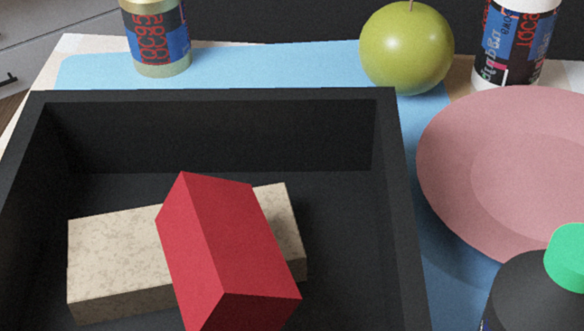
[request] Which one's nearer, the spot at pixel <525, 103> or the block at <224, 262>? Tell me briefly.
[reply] Going with the block at <224, 262>.
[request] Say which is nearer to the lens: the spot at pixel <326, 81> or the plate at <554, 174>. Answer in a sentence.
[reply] The plate at <554, 174> sits closer.
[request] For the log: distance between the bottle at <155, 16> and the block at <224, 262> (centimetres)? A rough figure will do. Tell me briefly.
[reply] 29 cm
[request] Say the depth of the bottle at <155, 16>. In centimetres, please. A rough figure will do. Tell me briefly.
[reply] Roughly 58 cm.
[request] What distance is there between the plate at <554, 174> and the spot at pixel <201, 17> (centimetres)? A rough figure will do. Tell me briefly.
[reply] 69 cm
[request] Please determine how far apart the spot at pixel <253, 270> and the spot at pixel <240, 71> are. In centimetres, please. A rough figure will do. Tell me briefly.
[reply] Approximately 30 cm.
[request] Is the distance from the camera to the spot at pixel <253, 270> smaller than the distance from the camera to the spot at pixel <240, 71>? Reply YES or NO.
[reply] YES
